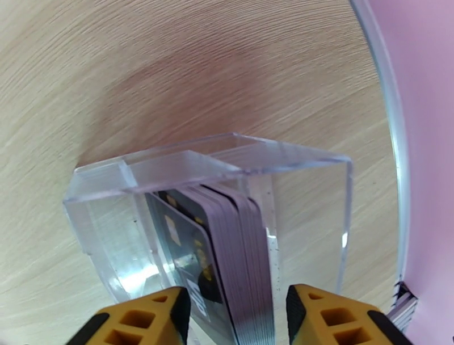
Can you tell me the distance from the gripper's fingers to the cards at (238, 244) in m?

It measures 0.037 m.

